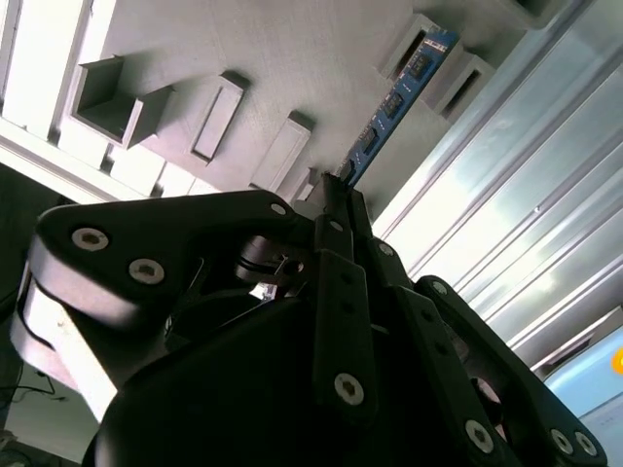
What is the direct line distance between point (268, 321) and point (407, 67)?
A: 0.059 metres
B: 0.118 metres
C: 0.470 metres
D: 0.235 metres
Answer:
B
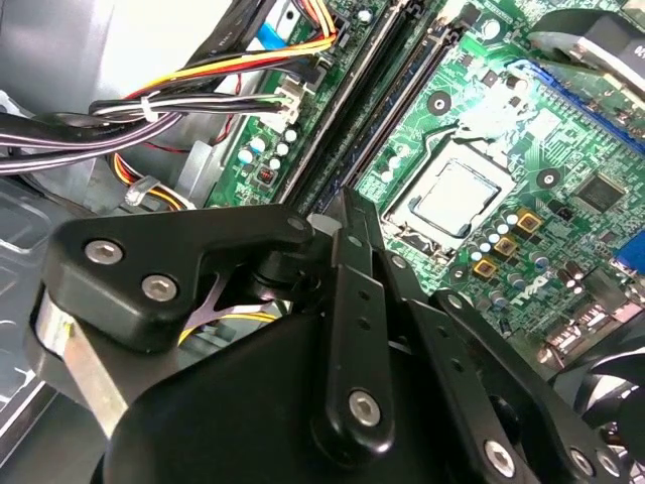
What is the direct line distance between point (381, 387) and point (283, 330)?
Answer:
0.024 metres
